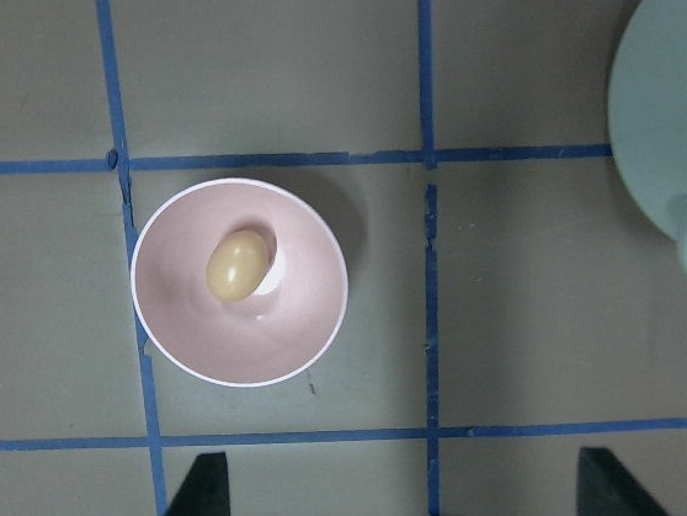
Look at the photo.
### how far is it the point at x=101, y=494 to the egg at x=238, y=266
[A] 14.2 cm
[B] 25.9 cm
[B]

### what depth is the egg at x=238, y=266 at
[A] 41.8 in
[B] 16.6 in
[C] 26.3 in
[B]

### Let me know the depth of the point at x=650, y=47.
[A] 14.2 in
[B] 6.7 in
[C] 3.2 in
[A]

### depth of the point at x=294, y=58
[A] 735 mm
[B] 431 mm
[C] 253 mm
[B]

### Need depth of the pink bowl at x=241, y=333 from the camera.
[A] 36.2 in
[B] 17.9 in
[B]

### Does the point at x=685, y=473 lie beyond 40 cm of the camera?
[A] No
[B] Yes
[B]

